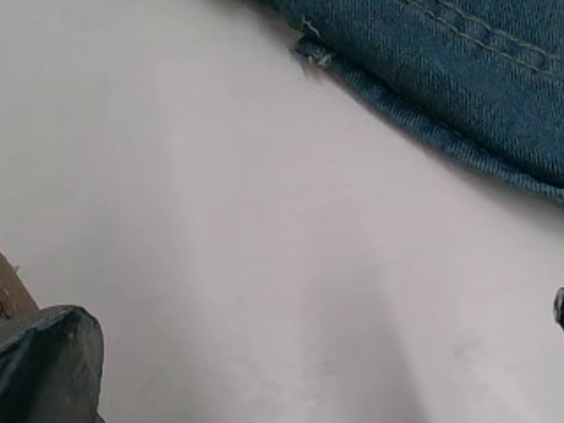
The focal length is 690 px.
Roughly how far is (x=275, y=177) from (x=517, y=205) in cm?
6.6

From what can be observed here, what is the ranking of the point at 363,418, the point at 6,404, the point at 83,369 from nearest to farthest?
the point at 6,404 → the point at 83,369 → the point at 363,418

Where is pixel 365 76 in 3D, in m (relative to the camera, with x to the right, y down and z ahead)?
(0.024, -0.039, 0.203)

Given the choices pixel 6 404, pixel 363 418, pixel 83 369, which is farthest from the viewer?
pixel 363 418

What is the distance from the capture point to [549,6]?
0.681 ft

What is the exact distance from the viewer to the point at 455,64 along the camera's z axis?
19.6cm

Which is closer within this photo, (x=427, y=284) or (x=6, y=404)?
(x=6, y=404)

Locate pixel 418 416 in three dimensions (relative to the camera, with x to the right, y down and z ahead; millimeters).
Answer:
(31, 47, 154)

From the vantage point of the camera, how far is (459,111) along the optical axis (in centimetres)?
19.1

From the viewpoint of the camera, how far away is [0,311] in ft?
0.382

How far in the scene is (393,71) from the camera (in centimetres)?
19.7

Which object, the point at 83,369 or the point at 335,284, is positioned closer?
the point at 83,369

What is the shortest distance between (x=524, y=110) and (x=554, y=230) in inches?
1.36

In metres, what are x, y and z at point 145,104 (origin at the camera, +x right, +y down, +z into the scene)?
(-0.039, -0.030, 0.198)

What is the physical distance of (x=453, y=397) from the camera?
156 mm

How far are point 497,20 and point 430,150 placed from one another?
0.044m

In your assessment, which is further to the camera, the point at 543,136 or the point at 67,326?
the point at 543,136

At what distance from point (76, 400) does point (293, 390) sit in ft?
0.263

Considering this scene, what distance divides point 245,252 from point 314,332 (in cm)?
2.7

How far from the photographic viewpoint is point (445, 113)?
0.193 metres

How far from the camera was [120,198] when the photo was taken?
18.1 cm

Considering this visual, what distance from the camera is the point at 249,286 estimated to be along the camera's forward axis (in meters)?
0.169

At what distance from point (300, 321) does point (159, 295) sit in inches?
1.37
